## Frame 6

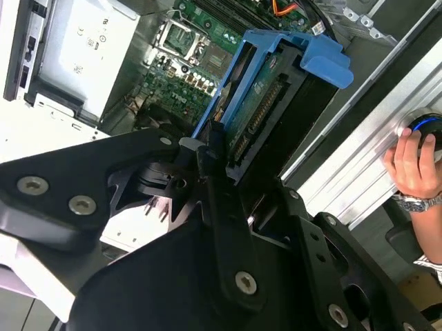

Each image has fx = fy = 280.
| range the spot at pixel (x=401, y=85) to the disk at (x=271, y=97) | 45.7 centimetres. |
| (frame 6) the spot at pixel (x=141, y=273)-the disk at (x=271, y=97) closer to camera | The spot at pixel (x=141, y=273). |
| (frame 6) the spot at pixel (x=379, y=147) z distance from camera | 51.4 centimetres. |
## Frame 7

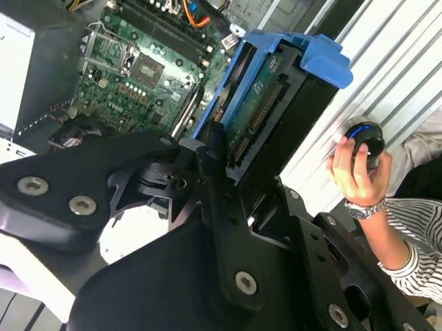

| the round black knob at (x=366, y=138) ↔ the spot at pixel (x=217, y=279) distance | 45.7 centimetres. |
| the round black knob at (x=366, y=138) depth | 44.4 centimetres. |
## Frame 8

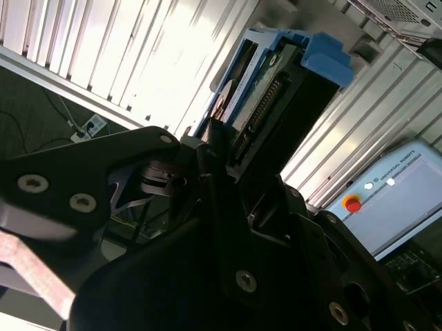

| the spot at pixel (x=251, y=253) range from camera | 7.4 centimetres. |
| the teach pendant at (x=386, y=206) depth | 59.3 centimetres. |
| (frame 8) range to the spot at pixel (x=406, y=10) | 30.2 centimetres. |
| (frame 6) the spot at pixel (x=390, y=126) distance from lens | 49.2 centimetres. |
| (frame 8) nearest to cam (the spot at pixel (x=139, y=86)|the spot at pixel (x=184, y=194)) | The spot at pixel (x=184, y=194). |
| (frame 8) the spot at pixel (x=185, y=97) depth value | 51.9 centimetres. |
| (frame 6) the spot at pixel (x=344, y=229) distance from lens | 11.5 centimetres. |
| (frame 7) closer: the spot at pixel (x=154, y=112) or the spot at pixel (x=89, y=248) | The spot at pixel (x=89, y=248). |
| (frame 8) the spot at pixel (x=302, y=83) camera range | 9.9 centimetres. |
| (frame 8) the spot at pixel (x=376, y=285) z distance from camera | 9.2 centimetres. |
